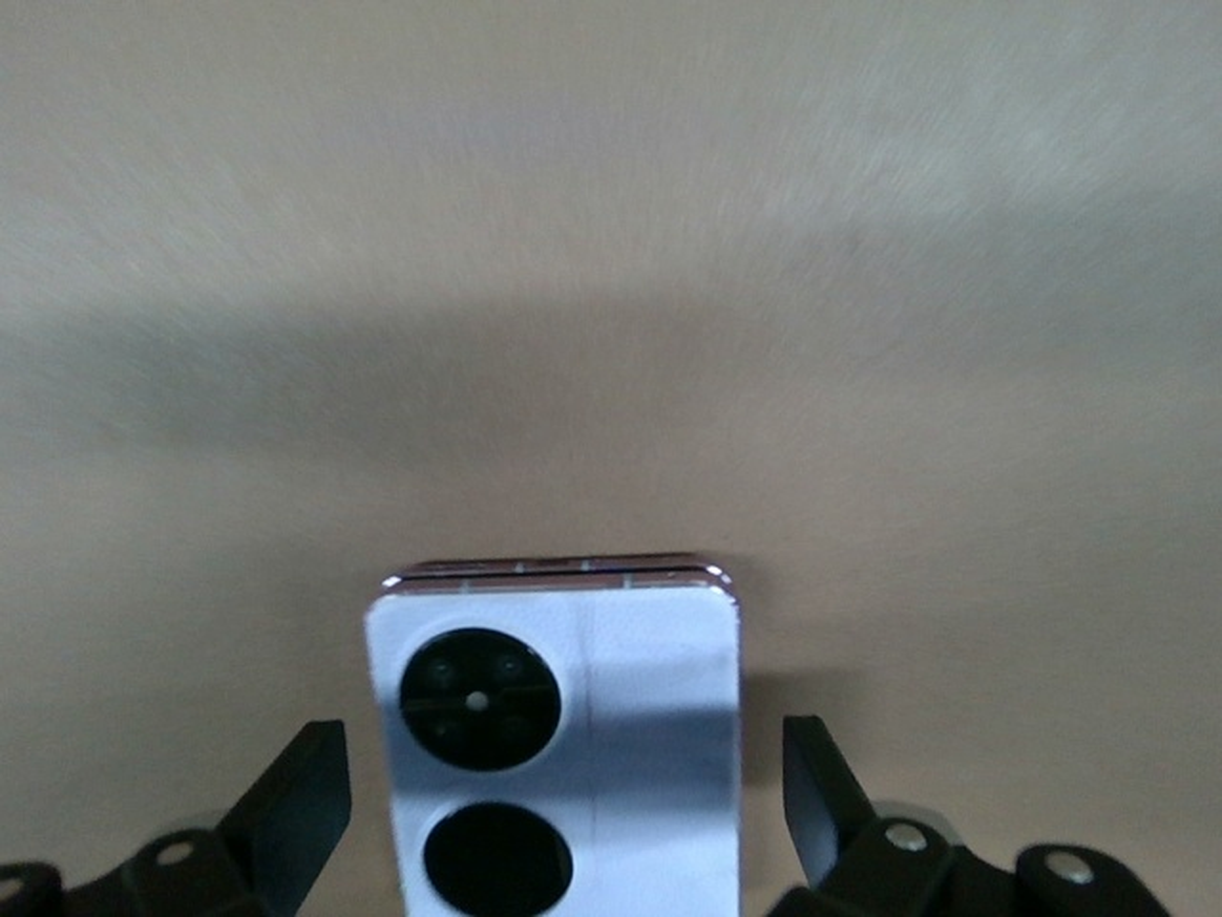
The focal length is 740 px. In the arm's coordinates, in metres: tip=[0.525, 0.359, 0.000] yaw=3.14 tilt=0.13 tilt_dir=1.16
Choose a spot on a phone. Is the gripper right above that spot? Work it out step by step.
Phone: at (558, 696)
Where the gripper would land: (567, 730)
Offset right in the picture ≈ 0.001 m
Offset up in the picture ≈ 0.020 m
Picture right, in the arm's axes = (cos(yaw), sin(yaw)) = (cos(3.14), sin(3.14)) = (-1.000, 0.002)
Picture up, in the arm's axes = (-sin(yaw), cos(yaw)) = (-0.002, -1.000)
Move = offset right × picture right + offset up × picture up = 0.001 × (-1.000, 0.002) + 0.020 × (-0.002, -1.000) = (-0.001, -0.020) m
Target = tip + move = (0.525, 0.359) + (-0.001, -0.020) = (0.524, 0.339) m
Length of the move = √((-0.001)² + (-0.020)²) = 0.02002 m
Lined up (within 0.02 m)? 0.02002 ≥ 0.02, so no
